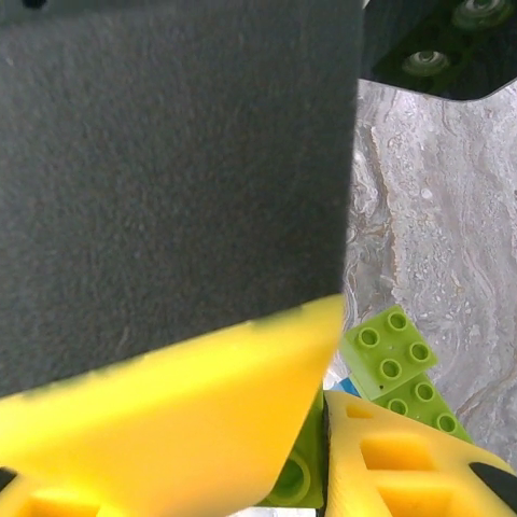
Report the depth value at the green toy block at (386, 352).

0.190 m

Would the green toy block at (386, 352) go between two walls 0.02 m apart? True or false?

false

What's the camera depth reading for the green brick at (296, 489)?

0.071 m

